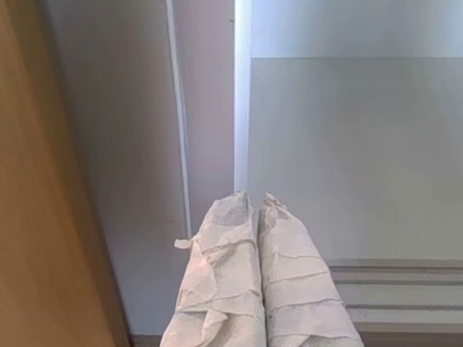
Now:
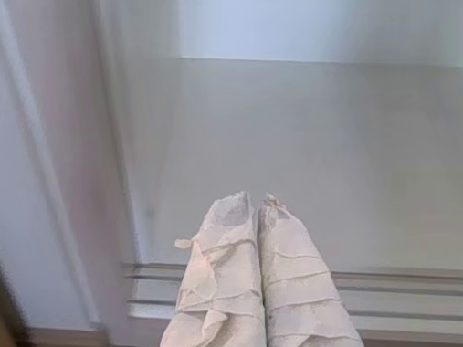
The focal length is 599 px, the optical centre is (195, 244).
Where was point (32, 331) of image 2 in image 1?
[137, 339]
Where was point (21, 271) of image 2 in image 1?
[137, 278]
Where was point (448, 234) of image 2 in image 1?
out of view
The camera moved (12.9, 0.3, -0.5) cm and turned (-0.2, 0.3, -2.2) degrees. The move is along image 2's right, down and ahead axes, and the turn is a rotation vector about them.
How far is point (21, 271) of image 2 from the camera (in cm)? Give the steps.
In image 1: (137, 278)
Lens distortion: small
With the camera's turn undone = (137, 278) rotated by (0.2, -0.3, 2.2) degrees = (133, 274)
Disparity in x = 133 - 21 = 112 px
Pixels from centre = 133 - 195 = -62 px
Depth = (focal length · move right - pixels from centre · move ahead) / disparity = (599 · 12.9 - (-62) · (-0.5)) / 112 = (7727.1 - 31) / 112 = 7696.1 / 112 = 68.7 cm
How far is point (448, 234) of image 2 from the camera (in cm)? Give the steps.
In image 1: out of view, so can't triangulate
Estimated depth ≈ 89.0 cm
